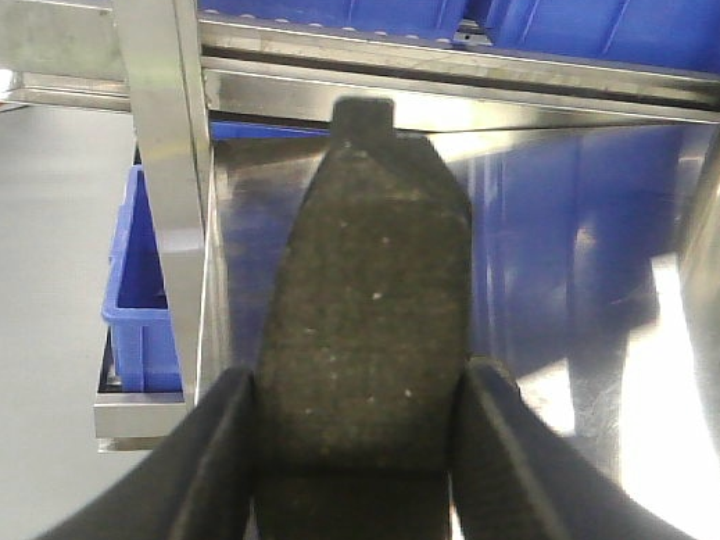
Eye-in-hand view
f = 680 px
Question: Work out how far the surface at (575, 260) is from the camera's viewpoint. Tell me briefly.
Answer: In this image, the depth of the surface at (575, 260) is roughly 52.6 cm.

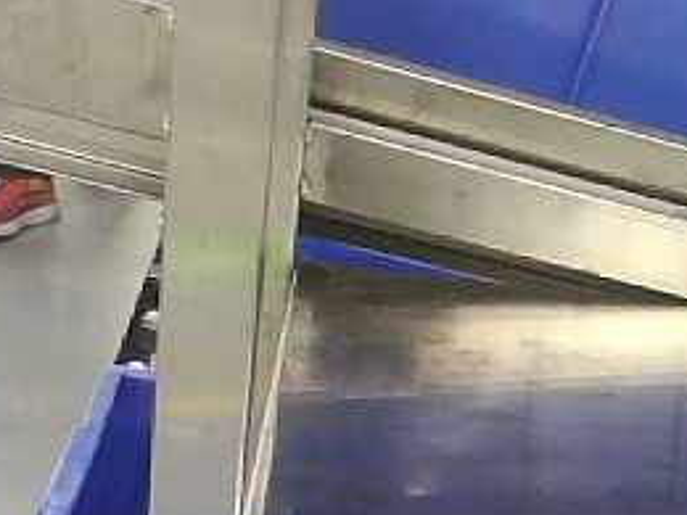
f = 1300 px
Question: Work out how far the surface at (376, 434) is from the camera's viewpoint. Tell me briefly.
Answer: In this image, the depth of the surface at (376, 434) is roughly 51.6 cm.

